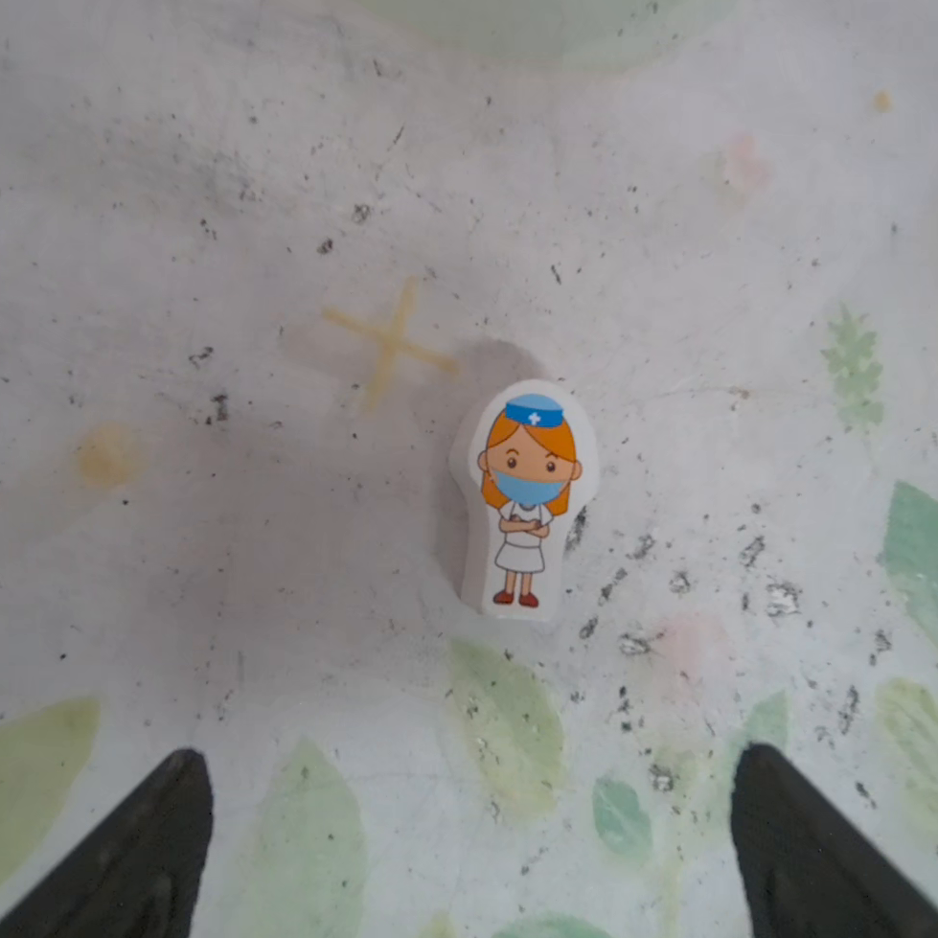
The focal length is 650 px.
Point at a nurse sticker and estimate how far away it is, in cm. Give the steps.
Pixel: (528, 464)
Endpoints: (468, 506), (592, 496)
Size in pixels = sqrt((592 - 468)^2 + (506 - 496)^2) = 124 px
True size: about 2.9 cm
Depth = focal length * true size / size in pixels = 650 * 2.9 / 124 = 15.2 cm
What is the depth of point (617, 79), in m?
0.18
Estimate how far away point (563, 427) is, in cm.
14.7
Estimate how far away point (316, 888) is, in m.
0.14
